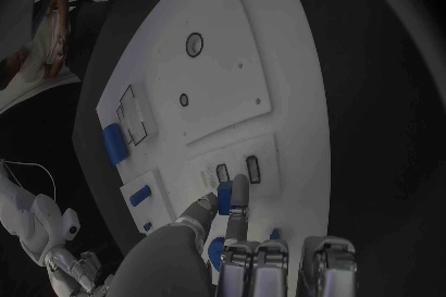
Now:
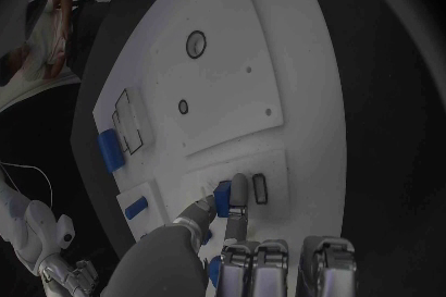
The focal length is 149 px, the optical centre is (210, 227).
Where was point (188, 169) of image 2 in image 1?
[189, 156]
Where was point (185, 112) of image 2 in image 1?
[186, 104]
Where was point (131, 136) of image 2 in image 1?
[135, 128]
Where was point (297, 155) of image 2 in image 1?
[285, 138]
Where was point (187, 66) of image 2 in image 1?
[187, 64]
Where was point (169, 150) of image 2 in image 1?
[171, 140]
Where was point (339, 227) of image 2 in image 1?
[328, 203]
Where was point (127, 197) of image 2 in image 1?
[131, 187]
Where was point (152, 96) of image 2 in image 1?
[155, 91]
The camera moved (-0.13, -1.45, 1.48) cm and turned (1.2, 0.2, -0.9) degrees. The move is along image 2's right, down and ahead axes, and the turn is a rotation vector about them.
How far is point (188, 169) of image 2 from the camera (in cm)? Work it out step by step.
Same point in image 1: (189, 156)
Lens distortion: too large to triangulate
Depth by eye ~ 16.2 cm
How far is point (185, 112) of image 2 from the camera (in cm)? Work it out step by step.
Same point in image 1: (186, 104)
Lens distortion: too large to triangulate
Depth by eye ~ 12.4 cm
